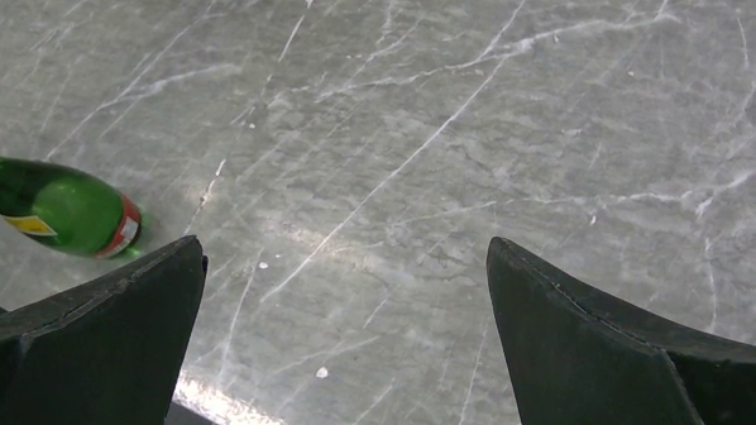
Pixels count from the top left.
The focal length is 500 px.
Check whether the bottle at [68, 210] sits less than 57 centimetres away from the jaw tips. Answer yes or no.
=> yes
